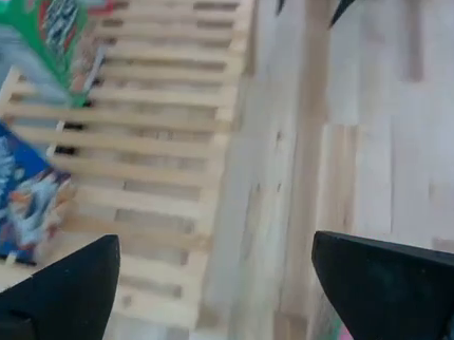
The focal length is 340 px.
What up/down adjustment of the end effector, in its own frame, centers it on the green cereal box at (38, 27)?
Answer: up: 0.083 meters
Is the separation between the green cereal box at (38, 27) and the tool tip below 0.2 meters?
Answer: no
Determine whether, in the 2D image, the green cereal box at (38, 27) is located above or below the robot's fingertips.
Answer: above
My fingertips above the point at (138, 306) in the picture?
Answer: yes
